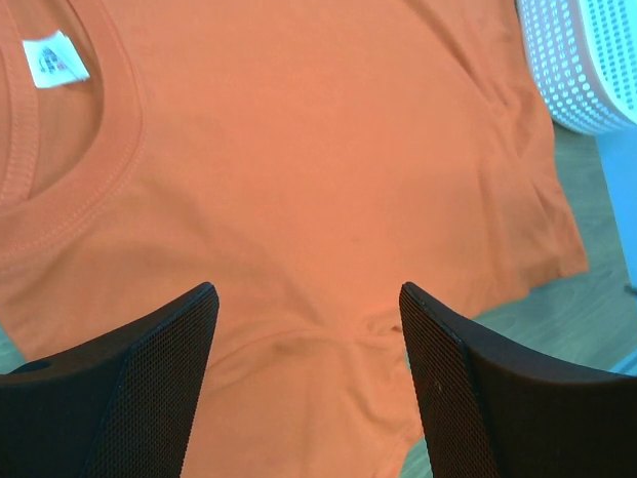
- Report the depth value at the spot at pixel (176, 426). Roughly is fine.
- 11 centimetres.
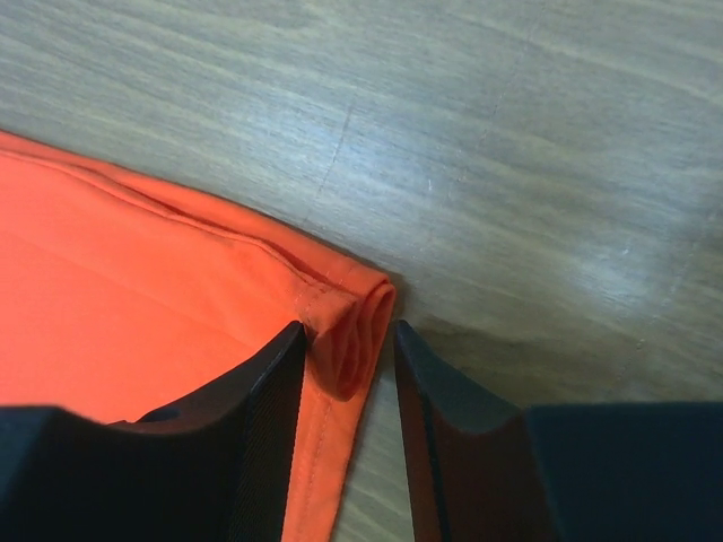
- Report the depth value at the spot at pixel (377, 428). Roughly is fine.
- 17 centimetres.
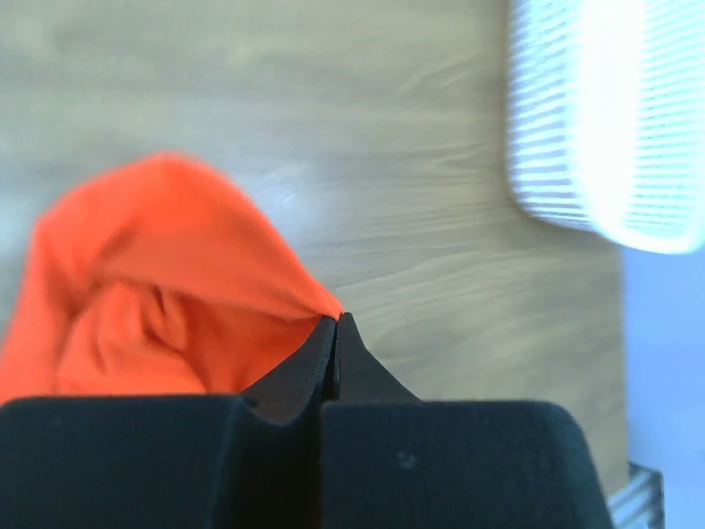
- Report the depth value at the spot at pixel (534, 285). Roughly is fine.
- 47 centimetres.
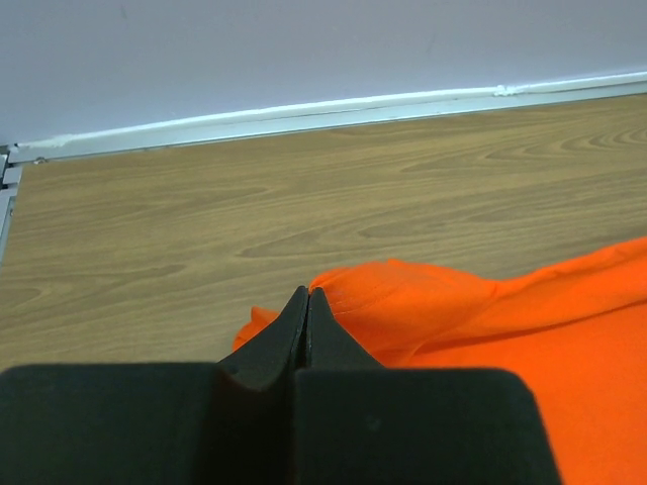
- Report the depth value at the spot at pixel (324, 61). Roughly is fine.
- 43 centimetres.
